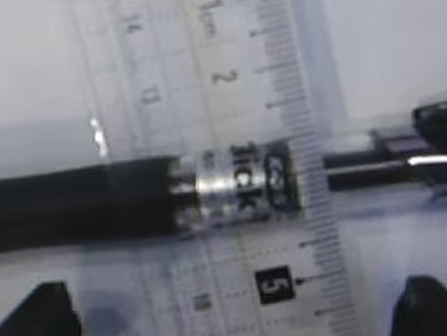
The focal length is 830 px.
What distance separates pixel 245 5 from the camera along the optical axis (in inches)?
4.40

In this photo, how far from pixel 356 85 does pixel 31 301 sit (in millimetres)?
55

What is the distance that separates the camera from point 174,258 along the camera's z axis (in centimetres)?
12.0

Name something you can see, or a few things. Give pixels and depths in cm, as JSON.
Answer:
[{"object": "black pen", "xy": [250, 181], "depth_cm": 11.5}]

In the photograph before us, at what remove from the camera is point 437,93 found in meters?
0.121

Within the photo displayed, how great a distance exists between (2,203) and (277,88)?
0.139 ft

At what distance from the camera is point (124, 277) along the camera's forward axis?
0.423 feet

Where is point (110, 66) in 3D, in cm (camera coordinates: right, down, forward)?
(-1.6, -1.4, 11.5)

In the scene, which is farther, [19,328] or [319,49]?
[319,49]

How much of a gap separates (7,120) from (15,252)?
0.80 inches

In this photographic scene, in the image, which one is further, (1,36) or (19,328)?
(1,36)

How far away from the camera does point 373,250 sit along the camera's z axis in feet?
0.414

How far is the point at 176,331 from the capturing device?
12.0 cm

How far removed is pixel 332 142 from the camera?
0.122 meters

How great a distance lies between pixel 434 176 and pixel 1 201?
6.1 cm

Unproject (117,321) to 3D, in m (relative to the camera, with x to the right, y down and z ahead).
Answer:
(-0.016, 0.024, 0.130)

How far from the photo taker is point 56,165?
0.126 metres
